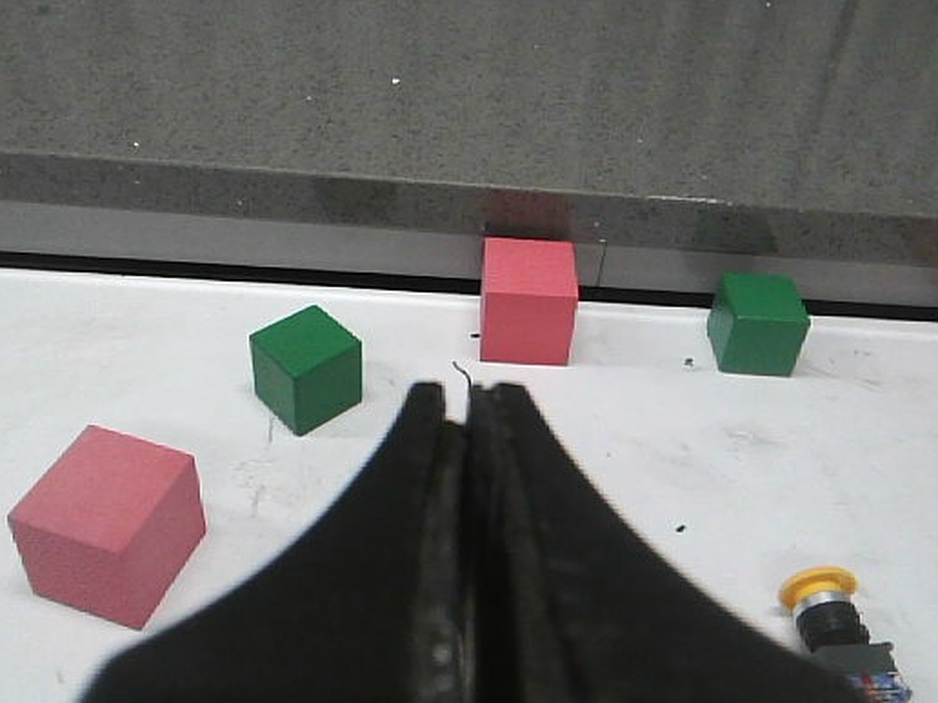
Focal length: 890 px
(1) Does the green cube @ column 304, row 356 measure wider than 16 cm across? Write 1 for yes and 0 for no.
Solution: 0
